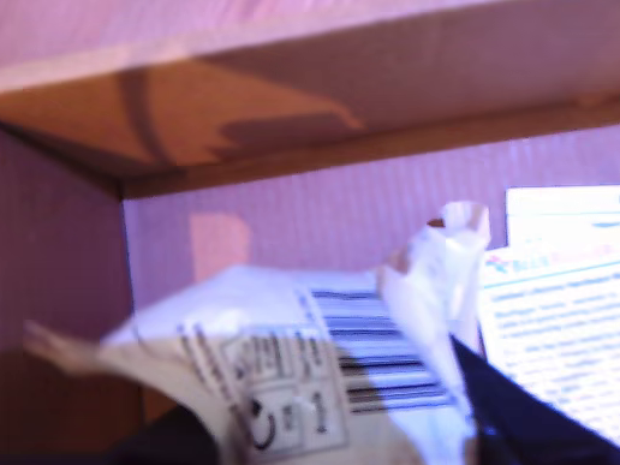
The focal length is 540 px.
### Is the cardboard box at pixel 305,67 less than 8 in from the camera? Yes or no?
Yes.

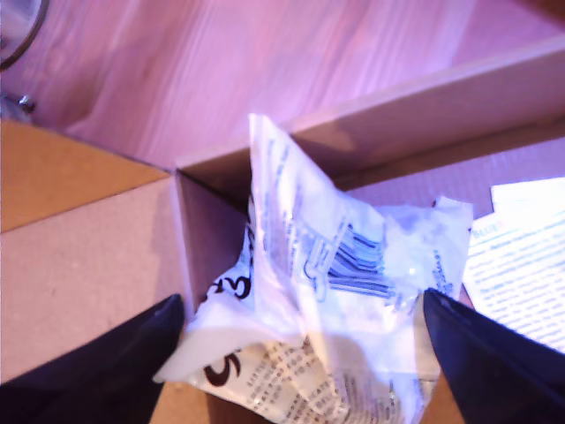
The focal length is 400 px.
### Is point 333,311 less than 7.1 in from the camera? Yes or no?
Yes.

